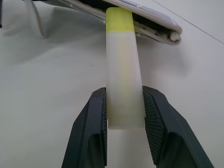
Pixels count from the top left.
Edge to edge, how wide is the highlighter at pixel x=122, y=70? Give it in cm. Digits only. 2.3
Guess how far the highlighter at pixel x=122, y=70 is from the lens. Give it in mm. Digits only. 94
